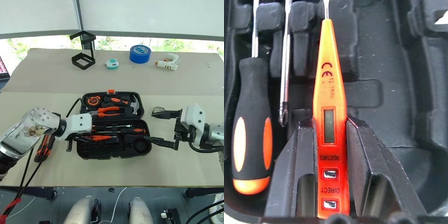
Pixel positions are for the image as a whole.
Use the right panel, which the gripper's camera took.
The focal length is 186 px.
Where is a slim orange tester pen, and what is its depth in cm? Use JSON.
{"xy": [327, 93], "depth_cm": 9.2}
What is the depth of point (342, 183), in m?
0.089
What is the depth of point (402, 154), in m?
0.110
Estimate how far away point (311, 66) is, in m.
0.117
